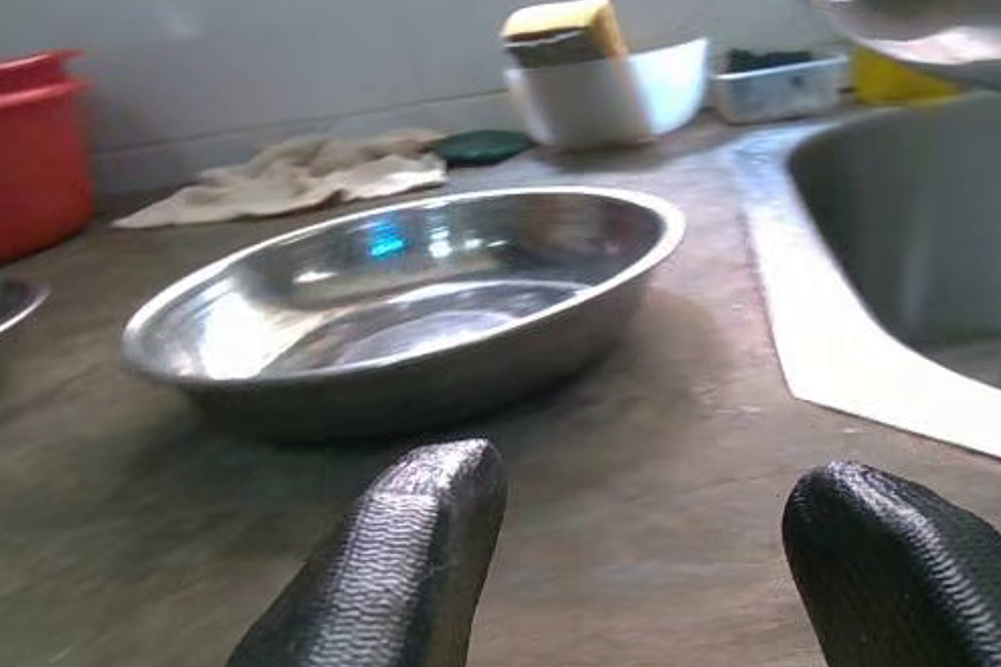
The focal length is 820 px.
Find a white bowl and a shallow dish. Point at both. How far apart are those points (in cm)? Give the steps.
White bowl: pixel (595, 65), depth ≈ 49.2 cm
Shallow dish: pixel (403, 298), depth ≈ 30.4 cm
Gap in the image plane ≈ 17.8 cm
Depth gap = 49.2 − 30.4 = 18.8 cm
Straight-line distance = √(gap in the image plane² + depth gap²) = √(17.8² + 18.8²) = 25.9 cm
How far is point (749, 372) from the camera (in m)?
0.221
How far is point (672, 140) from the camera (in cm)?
53.0
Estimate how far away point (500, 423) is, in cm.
21.5
